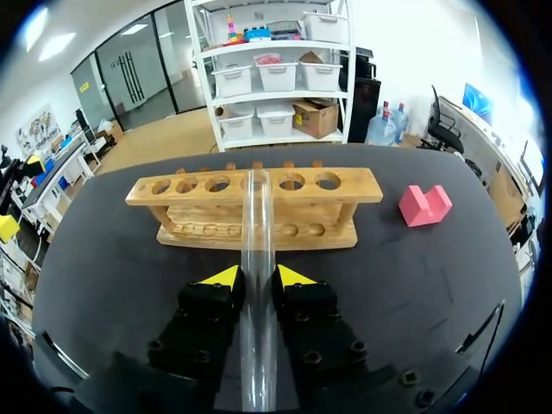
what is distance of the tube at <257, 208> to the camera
Roughly 117 mm.

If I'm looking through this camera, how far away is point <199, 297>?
Roughly 67 mm.

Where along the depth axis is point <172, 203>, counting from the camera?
Roughly 147 mm.

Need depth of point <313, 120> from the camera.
Roughly 1350 mm.

